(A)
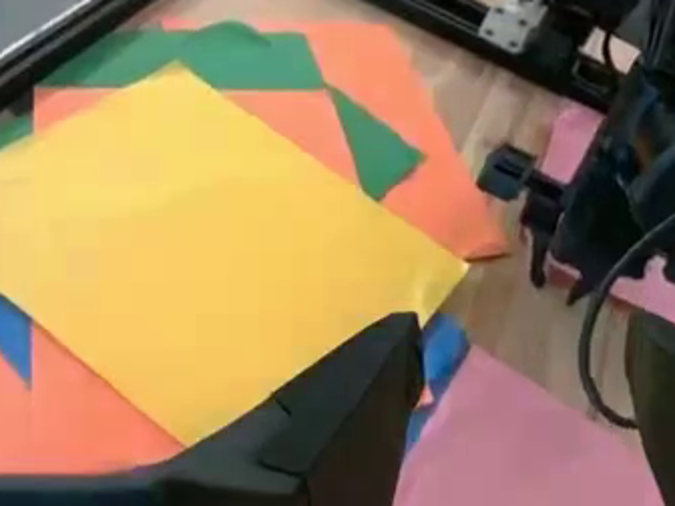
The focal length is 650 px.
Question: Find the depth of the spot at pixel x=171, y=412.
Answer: 41.9 cm

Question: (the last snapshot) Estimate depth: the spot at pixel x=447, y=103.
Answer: 65.0 cm

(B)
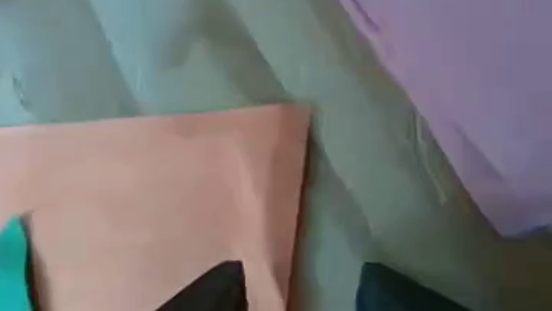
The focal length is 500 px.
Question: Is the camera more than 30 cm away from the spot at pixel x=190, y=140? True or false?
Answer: false

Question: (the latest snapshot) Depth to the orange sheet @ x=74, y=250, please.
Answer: 16.2 cm

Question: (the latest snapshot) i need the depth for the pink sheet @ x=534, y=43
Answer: 10.4 cm

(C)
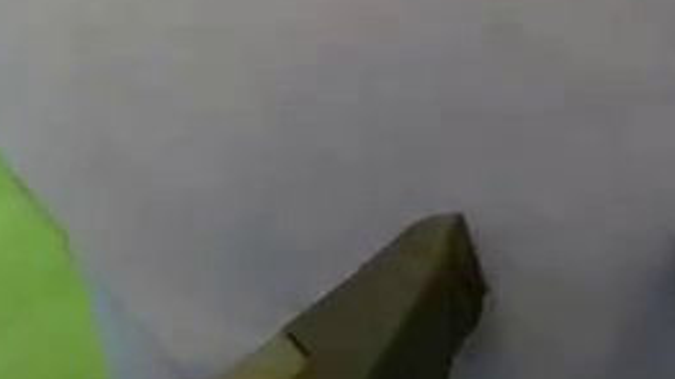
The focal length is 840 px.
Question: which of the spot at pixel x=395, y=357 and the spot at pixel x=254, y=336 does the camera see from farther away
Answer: the spot at pixel x=254, y=336

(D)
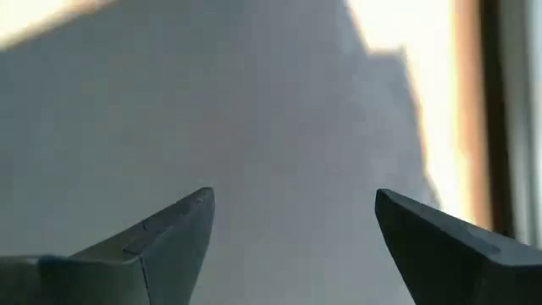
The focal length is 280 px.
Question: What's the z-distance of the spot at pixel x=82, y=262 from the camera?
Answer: 4.1 cm

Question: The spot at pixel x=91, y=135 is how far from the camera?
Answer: 15.6 cm

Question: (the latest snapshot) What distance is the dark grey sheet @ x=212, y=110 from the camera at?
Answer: 16.4 cm

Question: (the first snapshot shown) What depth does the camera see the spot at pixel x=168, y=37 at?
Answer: 62.3 cm

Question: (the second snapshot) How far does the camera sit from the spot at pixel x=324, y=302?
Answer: 11.5 cm

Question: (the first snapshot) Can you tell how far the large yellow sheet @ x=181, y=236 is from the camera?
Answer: 49.5 cm

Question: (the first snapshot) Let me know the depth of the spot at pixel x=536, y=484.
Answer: 43.2 cm

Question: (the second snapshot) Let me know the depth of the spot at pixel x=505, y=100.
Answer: 10.4 cm

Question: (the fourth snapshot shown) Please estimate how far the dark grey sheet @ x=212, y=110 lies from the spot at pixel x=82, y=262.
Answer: 13.0 cm

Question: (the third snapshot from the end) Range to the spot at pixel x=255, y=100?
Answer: 13.9 cm

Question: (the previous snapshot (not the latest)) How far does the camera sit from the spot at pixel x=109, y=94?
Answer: 11.3 cm

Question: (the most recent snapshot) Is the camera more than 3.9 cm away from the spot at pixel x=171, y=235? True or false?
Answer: true

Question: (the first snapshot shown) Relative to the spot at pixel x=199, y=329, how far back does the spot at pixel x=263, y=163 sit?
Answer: 9.8 cm

